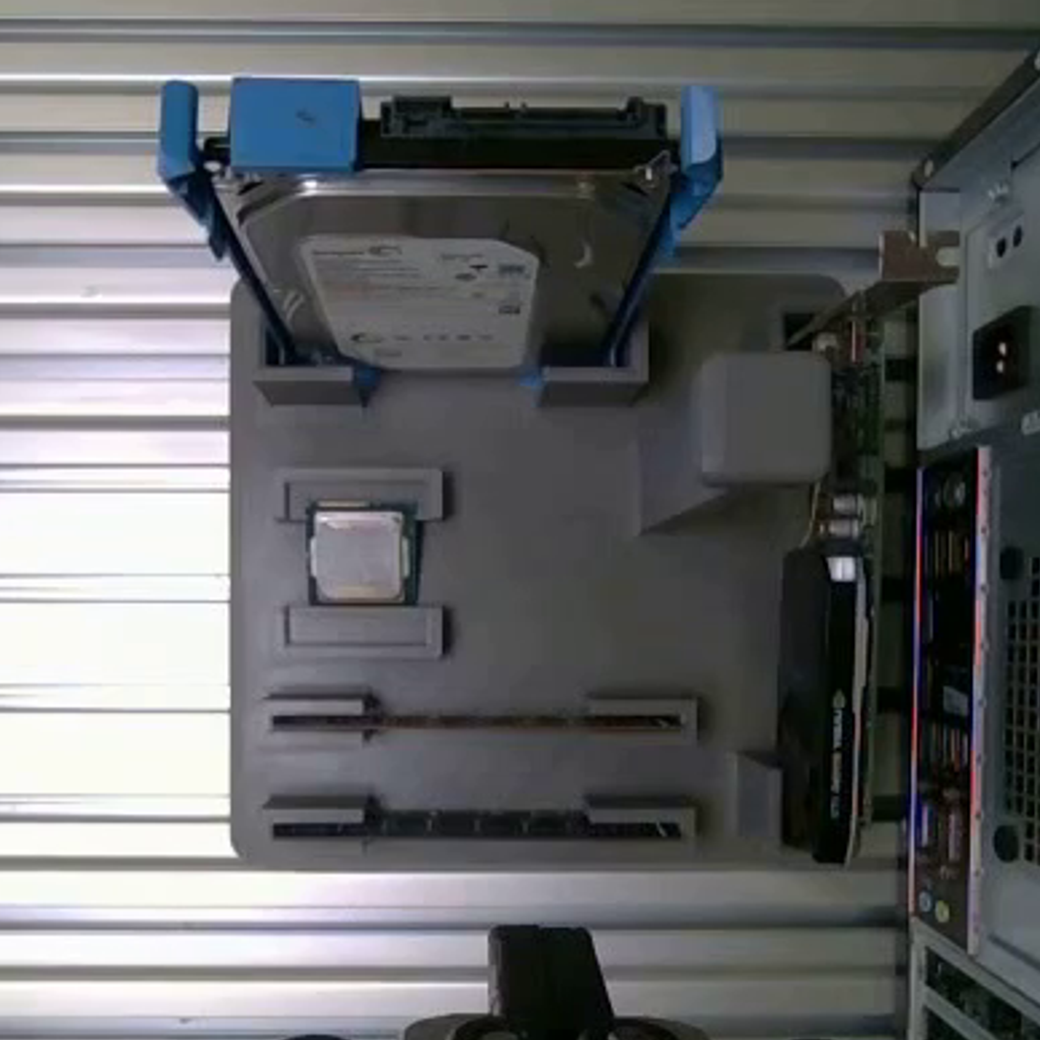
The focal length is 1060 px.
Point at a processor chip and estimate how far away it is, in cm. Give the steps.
Pixel: (355, 542)
Opposite edges: (309, 554), (411, 554)
Span in the image = 411 - 309 = 102 px
True span ≈ 3.5 cm
Depth = focal length · true span / span in the image = 1060 · 3.5 / 102 = 36.4 cm
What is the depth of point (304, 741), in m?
0.364
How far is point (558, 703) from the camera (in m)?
0.369
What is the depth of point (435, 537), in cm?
36.8
